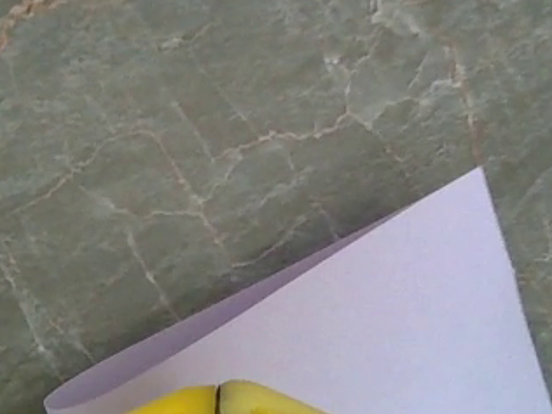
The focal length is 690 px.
From the look of it, the surface at (409, 262) is 14.7 cm from the camera.
The estimated depth of the surface at (413, 332) from the camera is 14.6 cm.
The image puts the surface at (163, 16) at a depth of 12.7 cm.
The surface at (400, 273) sits 14.6 cm from the camera.
The distance separating the surface at (350, 343) and the surface at (163, 16) is roughly 7.3 cm.
